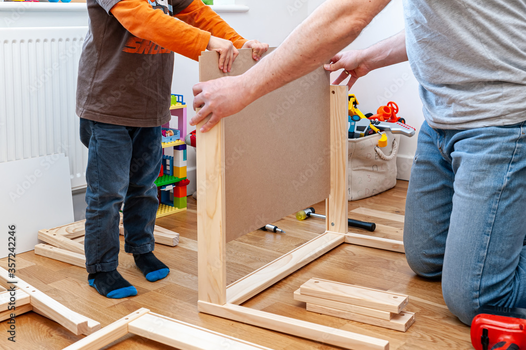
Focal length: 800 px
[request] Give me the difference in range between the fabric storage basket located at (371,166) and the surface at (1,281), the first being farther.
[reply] 100 cm
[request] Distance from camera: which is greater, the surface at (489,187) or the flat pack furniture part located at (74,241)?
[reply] The flat pack furniture part located at (74,241)
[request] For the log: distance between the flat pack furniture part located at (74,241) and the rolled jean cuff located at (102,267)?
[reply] 35 cm
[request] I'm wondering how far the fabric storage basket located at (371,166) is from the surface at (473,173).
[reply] 131 cm
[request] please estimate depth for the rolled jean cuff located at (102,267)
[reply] 239 cm
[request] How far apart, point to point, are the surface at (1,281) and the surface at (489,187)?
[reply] 145 cm
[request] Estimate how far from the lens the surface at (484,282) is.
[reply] 213 cm
